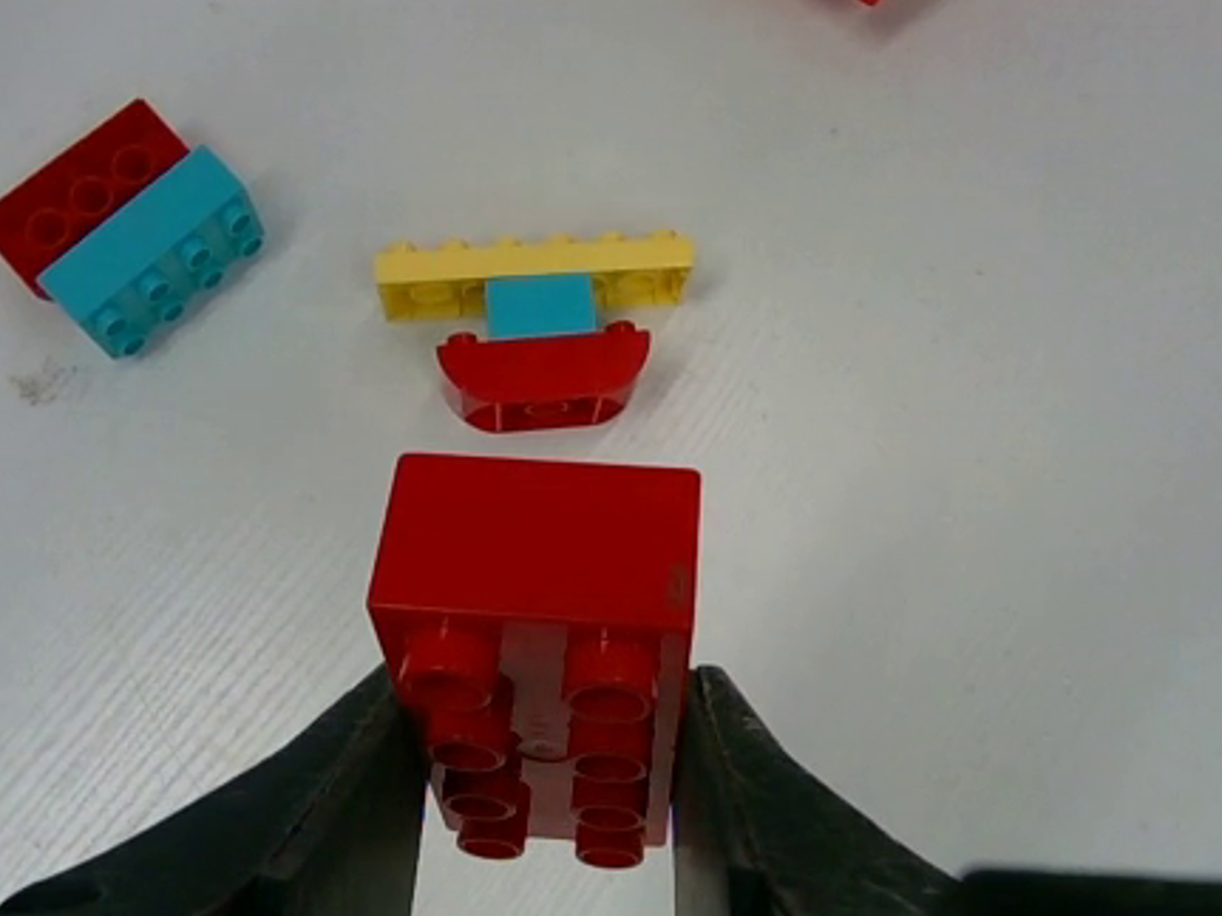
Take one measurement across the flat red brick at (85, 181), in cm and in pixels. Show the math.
Actual span ~ 6.3 cm
Edges: (6, 261), (155, 112)
Apparent span = sqrt((155 - 6)**2 + (261 - 112)**2) = 211 px
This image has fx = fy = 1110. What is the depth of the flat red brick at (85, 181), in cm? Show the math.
Depth = focal length * actual span / apparent span = 1110 * 6.3 / 211 = 33.1 cm
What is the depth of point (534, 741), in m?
0.130
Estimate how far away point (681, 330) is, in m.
0.359
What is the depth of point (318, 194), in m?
0.358
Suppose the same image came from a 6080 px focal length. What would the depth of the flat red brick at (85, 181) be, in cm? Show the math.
Depth = focal length * actual span / apparent span = 6080 * 6.3 / 211 = 181.5 cm
